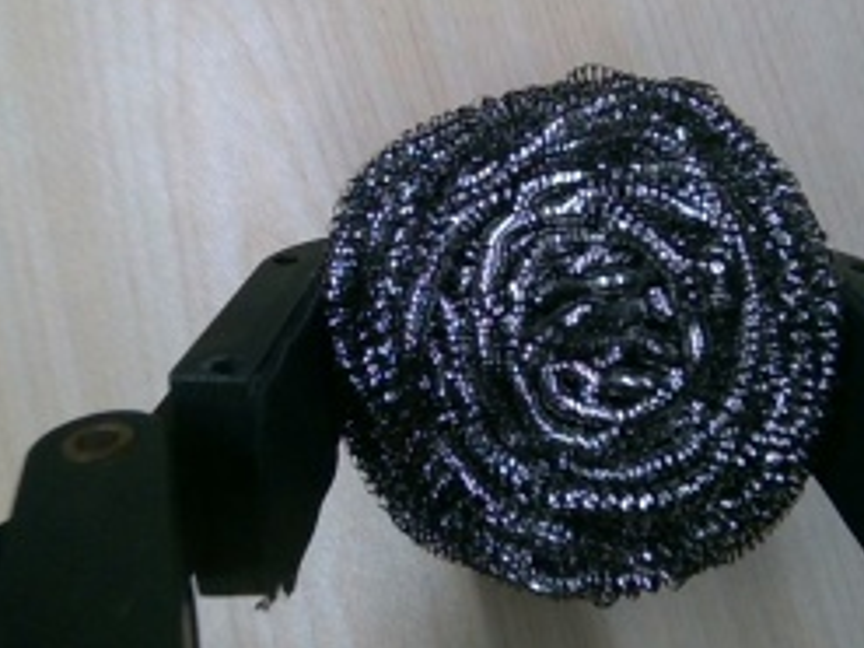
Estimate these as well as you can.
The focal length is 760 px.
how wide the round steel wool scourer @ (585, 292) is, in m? 0.045 m
